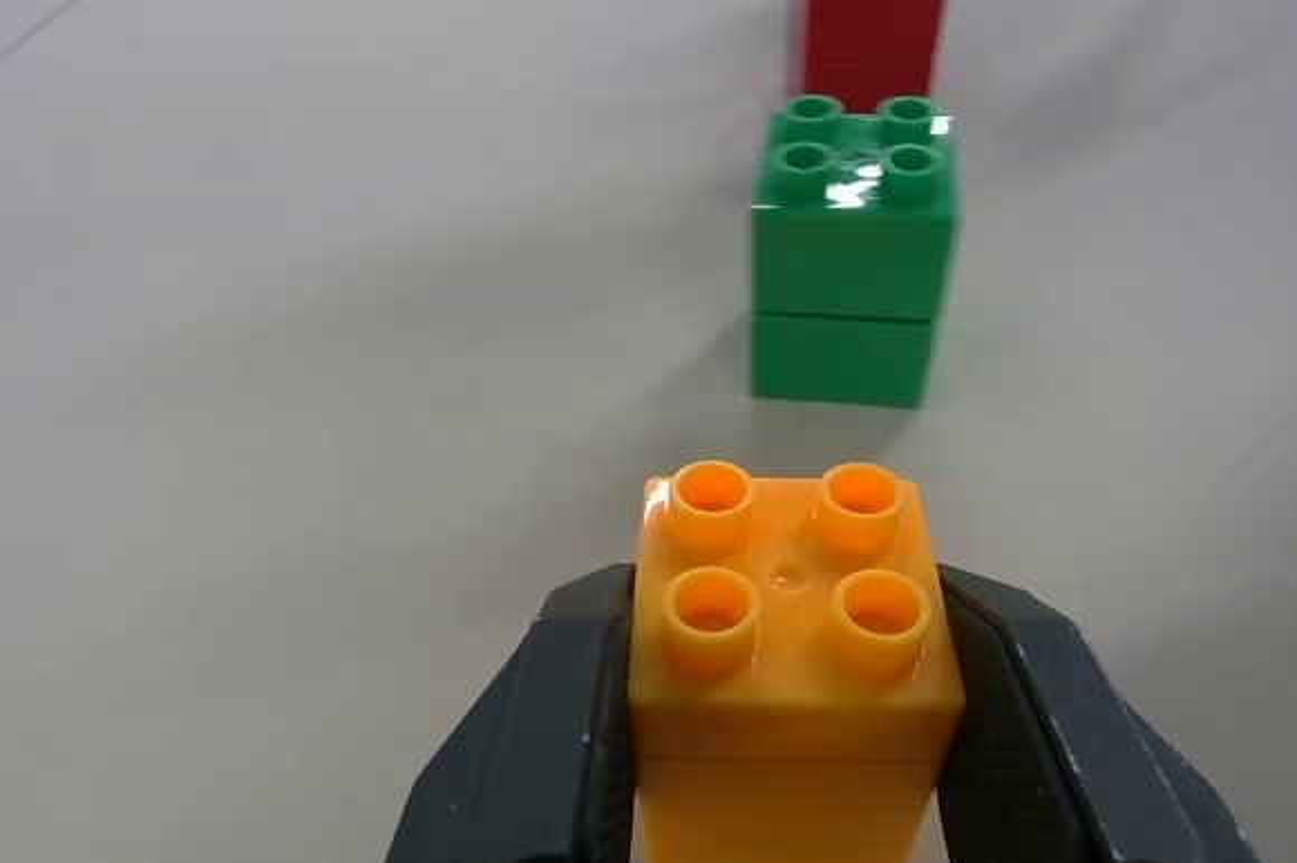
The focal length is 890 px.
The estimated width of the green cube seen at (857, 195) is 31 millimetres.
